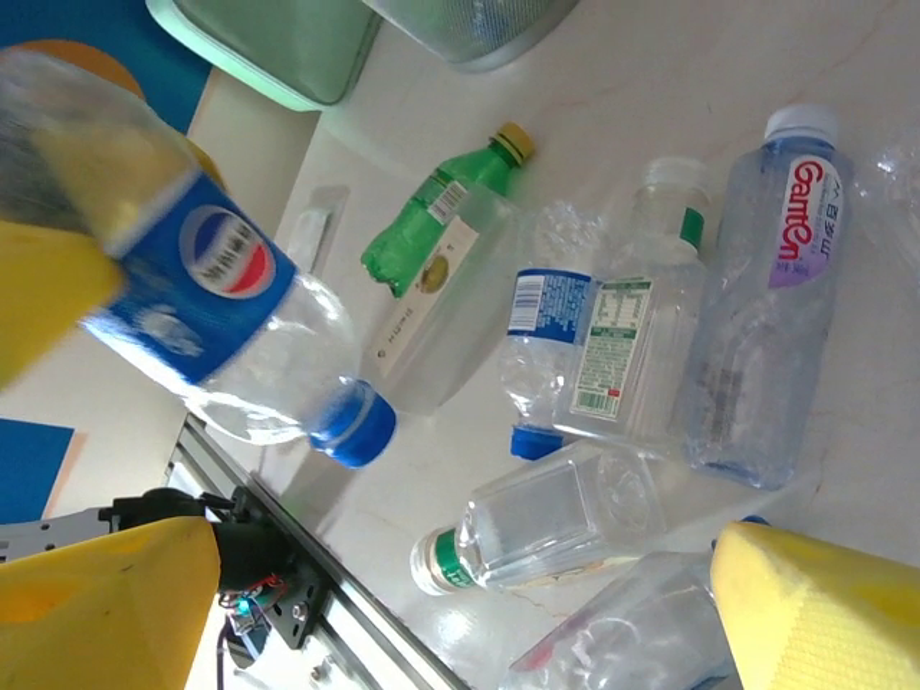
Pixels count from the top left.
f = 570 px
If a laser pointer's dot moved from the blue cap located at column 355, row 430 to the yellow cap located at column 512, row 137 on a screen displaying this picture, would it travel right or left?
Answer: right
Raising the minimum range of a depth filter until one of the yellow cap located at column 512, row 137 or the white cap located at column 802, row 118 is dropped, which goes first?
Answer: the white cap
If the yellow cap located at column 512, row 137 were mistakenly moved to exactly where the white cap located at column 802, row 118 is, would it shift to the left or right?
Answer: right
Is the blue cap located at column 355, row 430's pixel column index in the image higher than the white cap located at column 802, row 118's?
Answer: no
